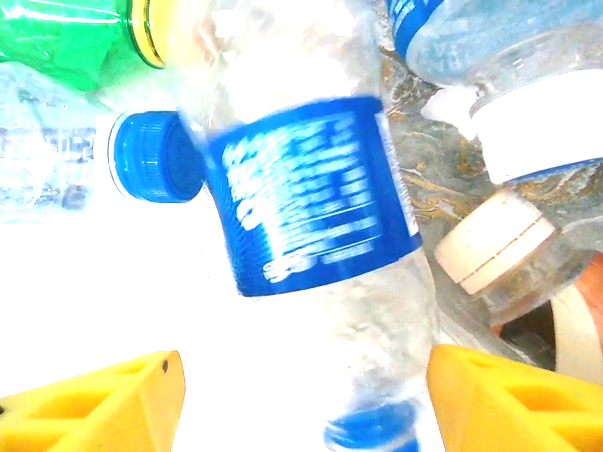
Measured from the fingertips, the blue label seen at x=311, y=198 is 0.043 m away.
